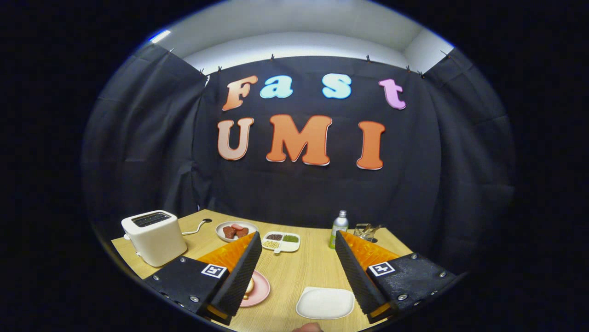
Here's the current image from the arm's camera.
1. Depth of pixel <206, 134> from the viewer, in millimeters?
~1025mm
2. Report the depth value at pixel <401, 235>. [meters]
~0.729m
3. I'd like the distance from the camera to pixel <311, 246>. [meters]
~0.562m
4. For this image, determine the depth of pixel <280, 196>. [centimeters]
~88.8cm
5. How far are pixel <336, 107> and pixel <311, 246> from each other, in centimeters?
~86.9cm
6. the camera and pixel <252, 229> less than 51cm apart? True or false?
false
